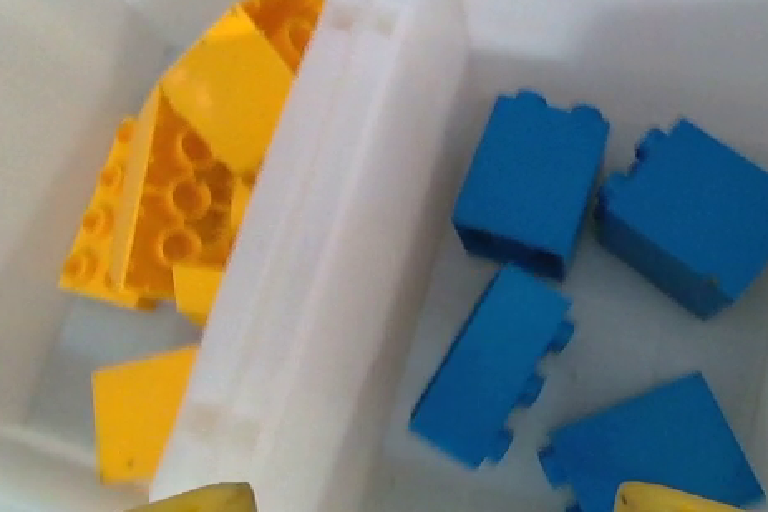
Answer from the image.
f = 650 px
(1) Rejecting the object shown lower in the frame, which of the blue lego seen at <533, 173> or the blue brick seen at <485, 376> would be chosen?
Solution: the blue lego
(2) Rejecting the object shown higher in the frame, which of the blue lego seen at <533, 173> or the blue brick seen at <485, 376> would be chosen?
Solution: the blue brick
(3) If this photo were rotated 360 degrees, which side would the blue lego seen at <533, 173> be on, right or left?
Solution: right
